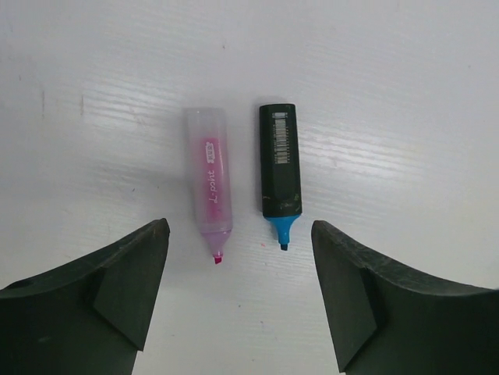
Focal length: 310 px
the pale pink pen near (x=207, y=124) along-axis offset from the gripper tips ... 7.2 cm
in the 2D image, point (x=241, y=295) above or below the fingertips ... Below
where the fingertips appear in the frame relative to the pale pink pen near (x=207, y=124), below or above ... Below
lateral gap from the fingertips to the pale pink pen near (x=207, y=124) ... Left by 2.2 cm
